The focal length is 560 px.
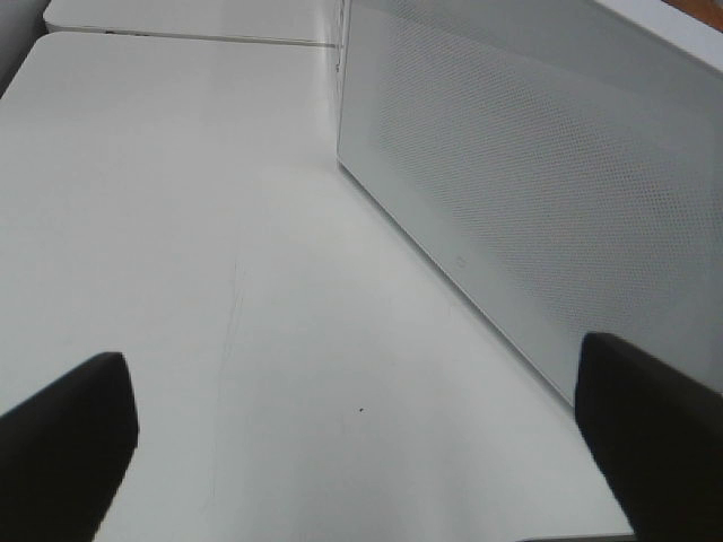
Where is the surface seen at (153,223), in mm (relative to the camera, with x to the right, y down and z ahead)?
(-163, -19, 442)

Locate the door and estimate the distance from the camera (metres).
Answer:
(531, 191), 0.320 metres

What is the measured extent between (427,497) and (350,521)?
0.045 metres

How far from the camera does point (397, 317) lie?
39.2 cm

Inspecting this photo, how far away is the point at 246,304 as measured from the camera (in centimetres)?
39.4

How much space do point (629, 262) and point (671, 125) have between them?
0.074m

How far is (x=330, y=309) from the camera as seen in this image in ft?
1.296

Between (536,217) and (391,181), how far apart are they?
0.487 feet

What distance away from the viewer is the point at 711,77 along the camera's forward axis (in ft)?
0.706

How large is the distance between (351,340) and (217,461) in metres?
0.112

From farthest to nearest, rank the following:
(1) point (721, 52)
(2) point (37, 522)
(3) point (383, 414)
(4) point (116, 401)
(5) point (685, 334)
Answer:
(3) point (383, 414)
(5) point (685, 334)
(1) point (721, 52)
(4) point (116, 401)
(2) point (37, 522)

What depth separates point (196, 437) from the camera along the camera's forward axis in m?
0.330

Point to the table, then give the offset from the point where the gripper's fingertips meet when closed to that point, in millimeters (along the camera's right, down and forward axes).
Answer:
(170, 225), offset (-150, -49, 320)

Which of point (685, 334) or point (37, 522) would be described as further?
point (685, 334)

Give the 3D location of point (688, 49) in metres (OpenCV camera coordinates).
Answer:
(0.128, -0.077, 0.219)

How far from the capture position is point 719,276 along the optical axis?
0.795 ft

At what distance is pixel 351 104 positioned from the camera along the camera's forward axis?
0.448m

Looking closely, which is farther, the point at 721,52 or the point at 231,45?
the point at 231,45

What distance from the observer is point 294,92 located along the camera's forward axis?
576 mm
